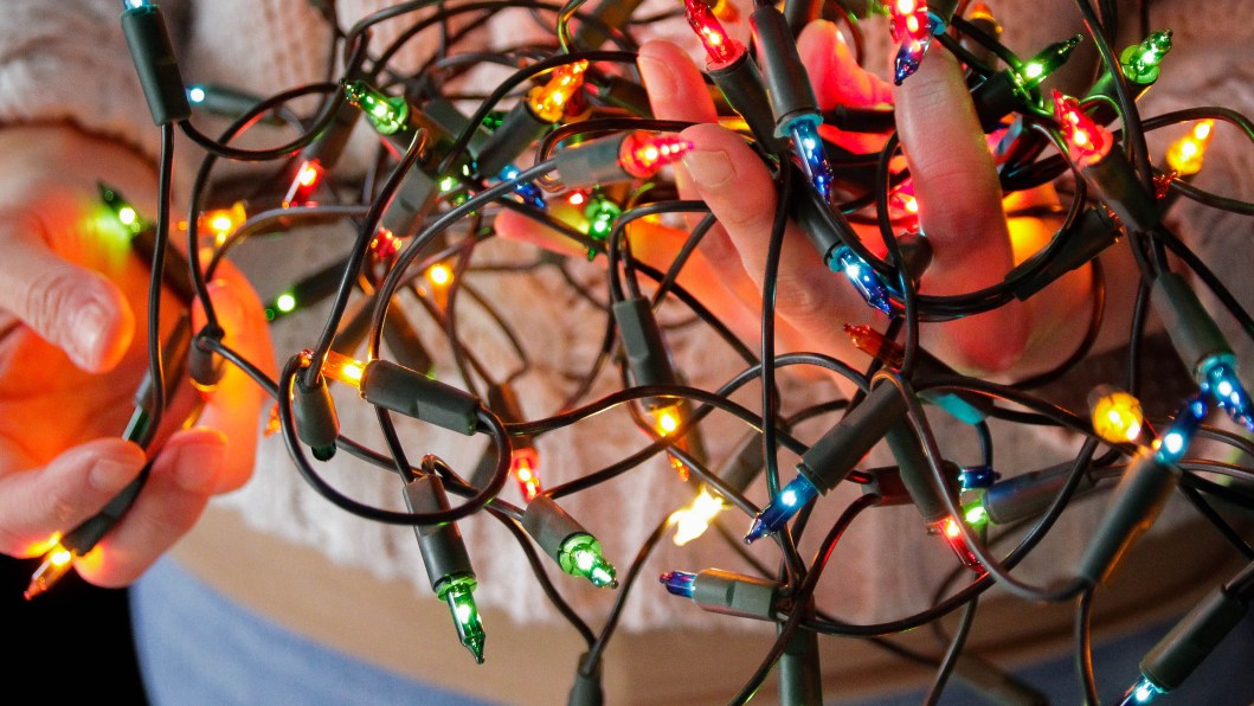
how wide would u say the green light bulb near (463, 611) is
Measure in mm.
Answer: Best guess: 7 mm.
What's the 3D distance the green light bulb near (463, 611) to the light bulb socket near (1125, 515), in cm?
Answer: Around 16.6 cm, point to point.
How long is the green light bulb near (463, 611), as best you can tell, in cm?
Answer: About 2.3 cm, I think.
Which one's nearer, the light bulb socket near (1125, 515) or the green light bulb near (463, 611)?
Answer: The light bulb socket, I think.
